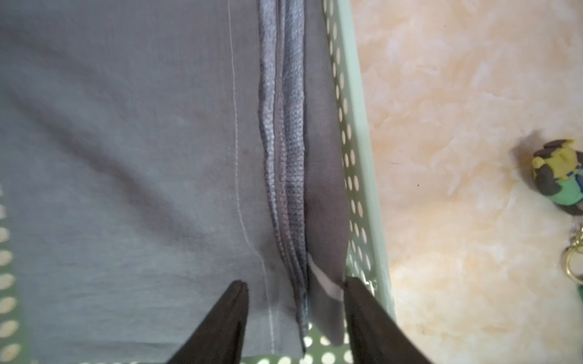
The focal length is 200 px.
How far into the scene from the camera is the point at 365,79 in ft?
0.638

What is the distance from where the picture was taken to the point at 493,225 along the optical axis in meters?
0.182

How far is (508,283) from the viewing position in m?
0.179

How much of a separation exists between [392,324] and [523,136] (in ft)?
0.742

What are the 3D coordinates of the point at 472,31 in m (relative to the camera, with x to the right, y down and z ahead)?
(0.169, -0.130, 0.190)

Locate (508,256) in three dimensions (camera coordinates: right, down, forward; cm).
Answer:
(19.2, 6.3, 18.0)

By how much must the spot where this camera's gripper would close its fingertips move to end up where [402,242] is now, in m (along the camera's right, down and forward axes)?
(0.101, 0.002, 0.090)

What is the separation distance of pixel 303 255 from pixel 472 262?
171mm

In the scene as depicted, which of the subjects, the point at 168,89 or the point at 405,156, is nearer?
the point at 168,89

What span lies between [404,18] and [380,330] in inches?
9.52

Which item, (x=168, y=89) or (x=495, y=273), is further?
(x=495, y=273)

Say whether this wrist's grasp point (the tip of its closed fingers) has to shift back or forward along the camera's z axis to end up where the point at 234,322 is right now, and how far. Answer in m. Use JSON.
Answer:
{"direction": "back", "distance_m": 0.018}

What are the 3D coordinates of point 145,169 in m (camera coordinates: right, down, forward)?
(-0.080, -0.006, 0.112)

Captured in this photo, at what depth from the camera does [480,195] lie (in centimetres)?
18.3

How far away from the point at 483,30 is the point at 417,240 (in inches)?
7.57

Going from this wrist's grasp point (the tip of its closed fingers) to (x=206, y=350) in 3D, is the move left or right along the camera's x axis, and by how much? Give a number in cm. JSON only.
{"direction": "left", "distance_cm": 2.5}

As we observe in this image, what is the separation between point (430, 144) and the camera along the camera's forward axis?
0.188 meters

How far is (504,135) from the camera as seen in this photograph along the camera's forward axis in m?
0.184

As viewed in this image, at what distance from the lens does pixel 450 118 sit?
188 millimetres

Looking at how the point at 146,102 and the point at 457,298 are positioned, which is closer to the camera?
the point at 146,102

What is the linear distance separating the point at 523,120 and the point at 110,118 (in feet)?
1.044

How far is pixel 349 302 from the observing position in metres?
0.086

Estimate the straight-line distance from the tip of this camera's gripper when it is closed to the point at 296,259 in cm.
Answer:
2.2

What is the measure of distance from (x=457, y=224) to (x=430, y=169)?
51mm

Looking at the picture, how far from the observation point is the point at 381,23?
195 millimetres
